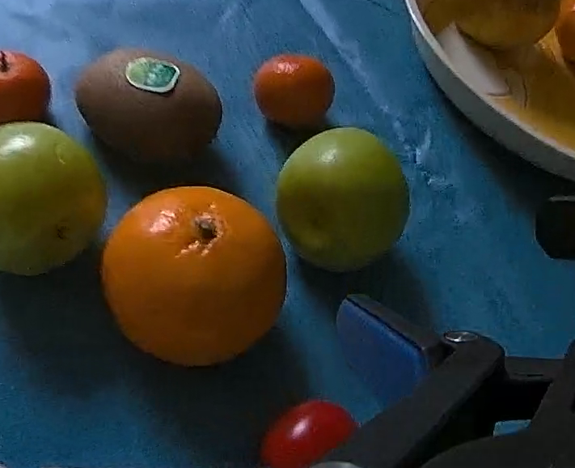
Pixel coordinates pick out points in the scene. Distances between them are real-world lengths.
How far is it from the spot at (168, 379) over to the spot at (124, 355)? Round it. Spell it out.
two centimetres
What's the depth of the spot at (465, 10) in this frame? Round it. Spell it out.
thirty-three centimetres
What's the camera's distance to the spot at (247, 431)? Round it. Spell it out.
twenty centimetres
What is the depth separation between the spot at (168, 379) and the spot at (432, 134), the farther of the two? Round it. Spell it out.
nine centimetres
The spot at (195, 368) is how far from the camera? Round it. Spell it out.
twenty-one centimetres
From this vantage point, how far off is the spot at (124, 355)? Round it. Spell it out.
twenty-one centimetres
